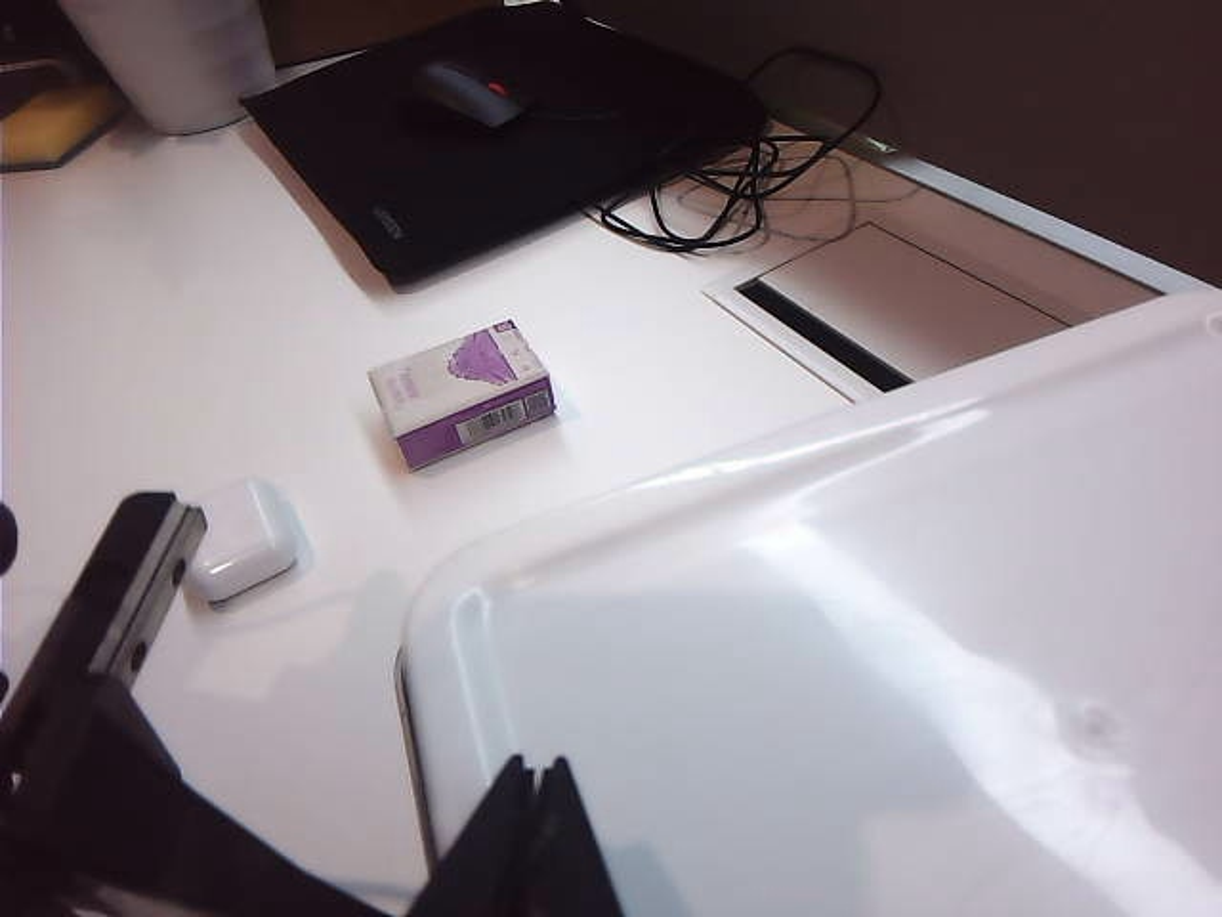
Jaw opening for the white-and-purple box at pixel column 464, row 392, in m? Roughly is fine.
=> approximately 0.07 m
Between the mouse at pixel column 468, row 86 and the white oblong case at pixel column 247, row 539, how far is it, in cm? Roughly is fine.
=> approximately 39 cm
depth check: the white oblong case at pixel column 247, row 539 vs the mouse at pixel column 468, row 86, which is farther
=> the mouse
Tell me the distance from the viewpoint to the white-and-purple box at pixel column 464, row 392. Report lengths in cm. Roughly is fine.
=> approximately 40 cm
